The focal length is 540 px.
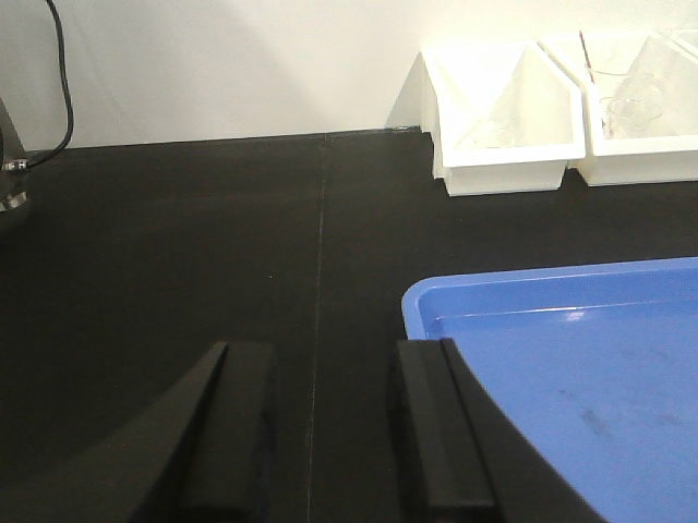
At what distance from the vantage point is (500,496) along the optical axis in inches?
2.72

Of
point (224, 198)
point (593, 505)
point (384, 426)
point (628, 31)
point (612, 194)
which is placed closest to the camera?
point (593, 505)

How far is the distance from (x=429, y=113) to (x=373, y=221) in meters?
0.198

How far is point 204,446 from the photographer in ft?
0.267

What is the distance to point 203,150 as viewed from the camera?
79.7 centimetres

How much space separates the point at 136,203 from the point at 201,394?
64.5cm

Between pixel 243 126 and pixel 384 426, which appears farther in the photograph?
pixel 243 126

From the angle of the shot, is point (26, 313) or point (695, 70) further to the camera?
point (695, 70)

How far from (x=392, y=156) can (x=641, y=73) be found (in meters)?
0.345

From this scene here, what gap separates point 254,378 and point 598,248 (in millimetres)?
524

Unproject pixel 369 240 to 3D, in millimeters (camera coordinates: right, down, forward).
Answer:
(36, 3, 588)

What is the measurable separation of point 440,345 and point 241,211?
566mm

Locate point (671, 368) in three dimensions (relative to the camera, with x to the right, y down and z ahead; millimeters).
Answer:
(256, 100, 415)

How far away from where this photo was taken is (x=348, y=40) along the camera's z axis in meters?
0.742

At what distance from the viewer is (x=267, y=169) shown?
73.9cm

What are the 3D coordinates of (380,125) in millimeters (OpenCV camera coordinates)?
(67, -170, 815)

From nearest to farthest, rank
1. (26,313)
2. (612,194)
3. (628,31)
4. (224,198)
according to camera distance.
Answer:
(26,313), (612,194), (224,198), (628,31)

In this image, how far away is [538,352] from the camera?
43.8 cm

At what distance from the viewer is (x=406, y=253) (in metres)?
0.562

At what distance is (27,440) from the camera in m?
0.407

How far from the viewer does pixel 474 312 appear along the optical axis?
479mm

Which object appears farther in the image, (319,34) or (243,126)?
(243,126)

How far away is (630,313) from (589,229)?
128mm
